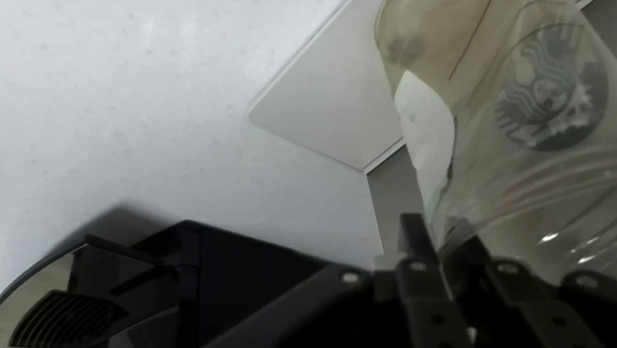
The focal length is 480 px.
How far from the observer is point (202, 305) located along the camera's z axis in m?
0.355

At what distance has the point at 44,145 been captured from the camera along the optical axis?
31.8cm

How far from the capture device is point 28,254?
41.1cm

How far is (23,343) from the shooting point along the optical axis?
1.470 ft

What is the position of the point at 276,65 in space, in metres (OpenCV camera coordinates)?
(-0.018, -0.063, 0.285)

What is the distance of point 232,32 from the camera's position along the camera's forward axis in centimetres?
26.6

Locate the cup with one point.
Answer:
(546,99)

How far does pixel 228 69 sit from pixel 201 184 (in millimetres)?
110

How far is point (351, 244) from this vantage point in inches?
17.82

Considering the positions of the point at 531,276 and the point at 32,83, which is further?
the point at 32,83

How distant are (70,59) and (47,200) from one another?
0.134 metres

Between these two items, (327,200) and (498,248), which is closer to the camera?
(498,248)

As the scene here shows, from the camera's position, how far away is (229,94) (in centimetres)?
30.0

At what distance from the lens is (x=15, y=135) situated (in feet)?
1.017

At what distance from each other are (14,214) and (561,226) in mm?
368

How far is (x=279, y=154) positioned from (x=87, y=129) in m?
0.121

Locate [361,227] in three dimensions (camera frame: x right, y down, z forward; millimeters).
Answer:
(48, 49, 432)

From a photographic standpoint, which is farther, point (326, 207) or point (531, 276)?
point (326, 207)
